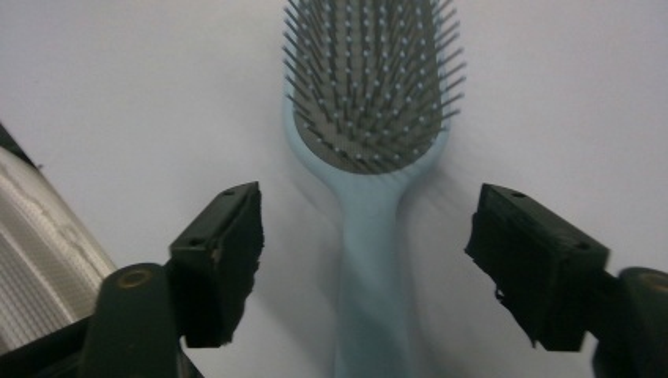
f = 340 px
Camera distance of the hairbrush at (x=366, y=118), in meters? 0.132 meters, roughly.
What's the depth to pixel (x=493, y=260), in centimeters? Its depth is about 8.8 centimeters.
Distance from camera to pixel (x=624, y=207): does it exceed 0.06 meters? Yes.
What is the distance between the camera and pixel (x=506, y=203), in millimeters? I'd say 85 millimeters.
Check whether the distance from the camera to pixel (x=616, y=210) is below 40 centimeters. Yes.
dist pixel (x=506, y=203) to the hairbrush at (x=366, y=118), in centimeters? Around 6.4 centimeters, point to point.
